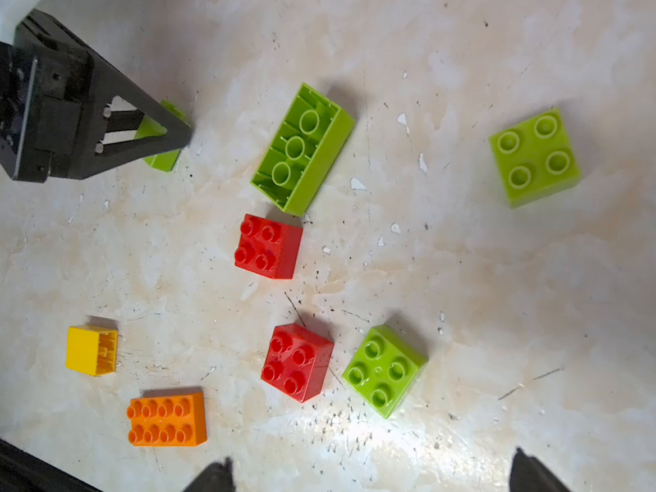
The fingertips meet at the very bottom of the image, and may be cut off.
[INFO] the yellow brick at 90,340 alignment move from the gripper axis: left: 8.7 inches / down: 3.7 inches
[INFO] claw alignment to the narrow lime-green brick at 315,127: left: 1.4 inches / up: 2.2 inches
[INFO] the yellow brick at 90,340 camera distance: 11.6 inches
